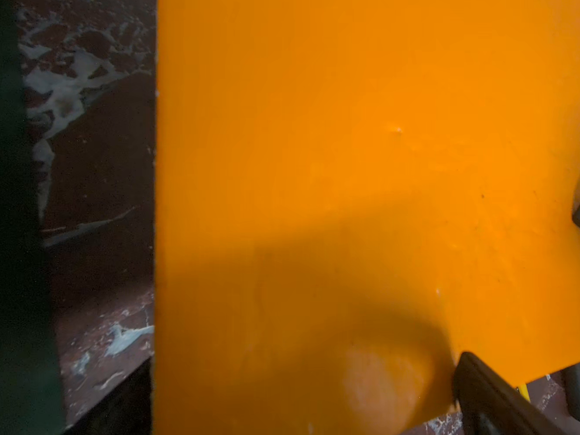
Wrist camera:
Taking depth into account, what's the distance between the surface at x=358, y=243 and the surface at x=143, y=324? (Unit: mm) 141 mm
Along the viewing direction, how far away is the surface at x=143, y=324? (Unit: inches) 6.8 in
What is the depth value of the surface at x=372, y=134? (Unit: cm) 9.6 cm
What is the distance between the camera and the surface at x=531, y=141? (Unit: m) 0.124 m
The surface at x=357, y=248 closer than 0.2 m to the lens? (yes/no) yes
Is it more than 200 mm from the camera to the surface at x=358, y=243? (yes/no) no
